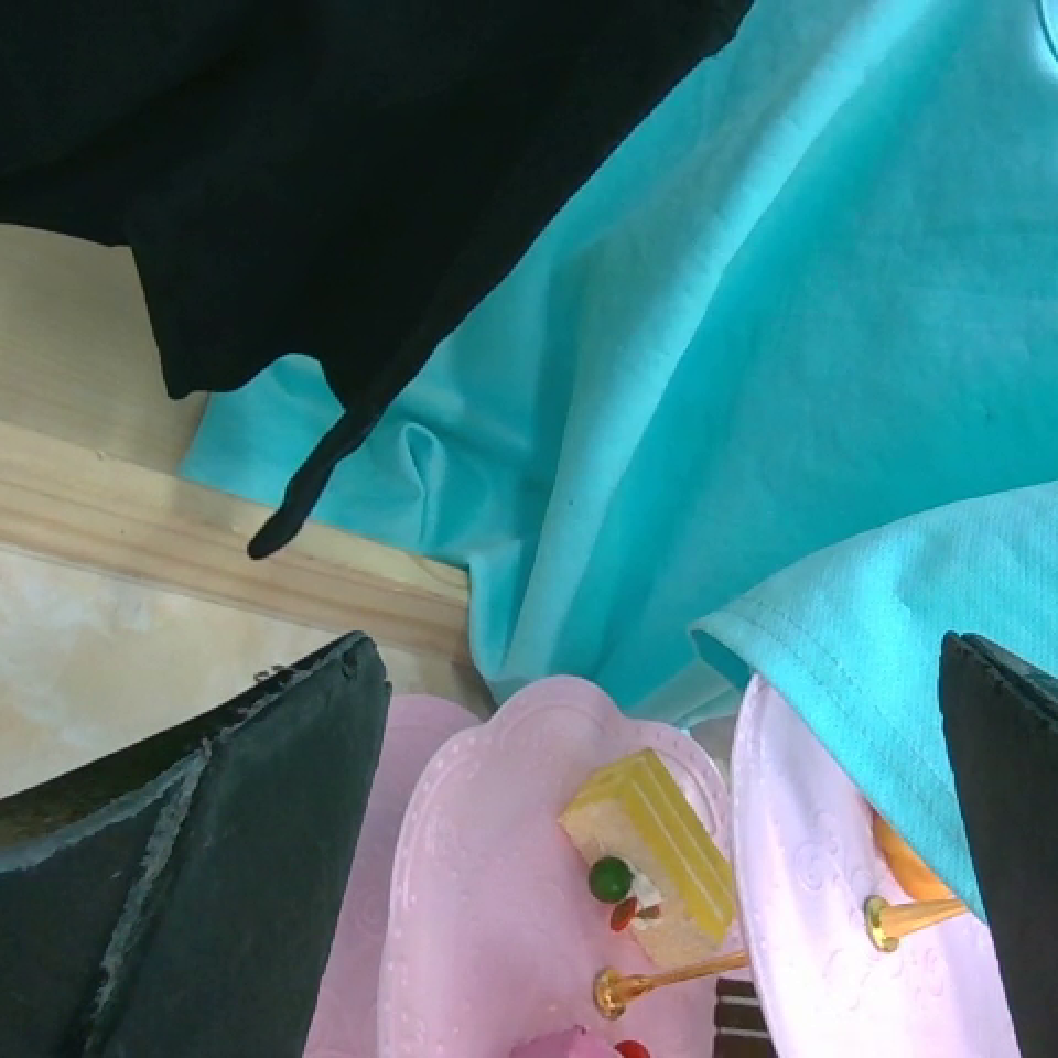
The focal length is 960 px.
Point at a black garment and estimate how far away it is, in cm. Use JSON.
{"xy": [329, 153], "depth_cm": 26.4}
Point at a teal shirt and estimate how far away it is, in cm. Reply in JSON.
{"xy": [1037, 351], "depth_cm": 27.5}
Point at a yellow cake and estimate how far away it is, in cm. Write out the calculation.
Location: (627, 821)
Opposite edges: (598, 772), (714, 952)
Apparent size = √((714 − 598)² + (952 − 772)²) = 214 px
Physical size ≈ 6.8 cm
Distance from the camera = focal length × physical size / apparent size = 960 × 6.8 / 214 = 30.5 cm
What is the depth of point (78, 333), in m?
0.387
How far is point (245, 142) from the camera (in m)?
0.265
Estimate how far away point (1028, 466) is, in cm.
27.9
